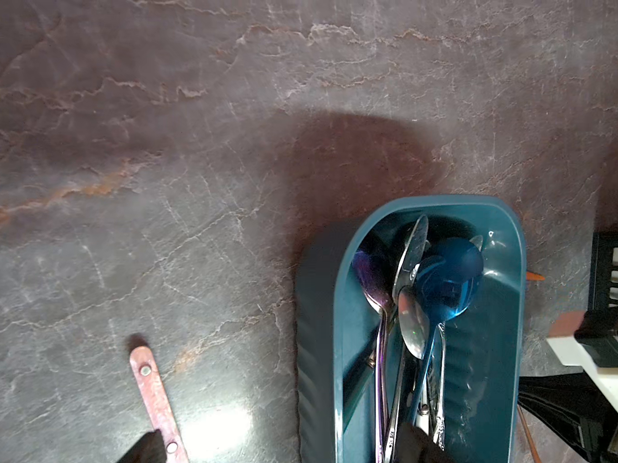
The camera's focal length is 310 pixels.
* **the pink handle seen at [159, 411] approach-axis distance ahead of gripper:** 5.7 cm
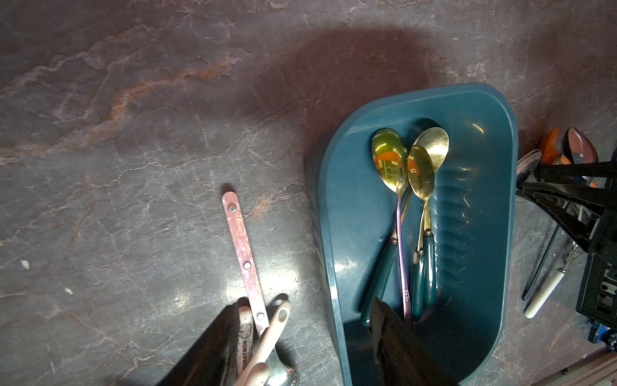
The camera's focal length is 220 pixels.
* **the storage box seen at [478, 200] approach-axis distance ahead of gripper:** 11.4 cm
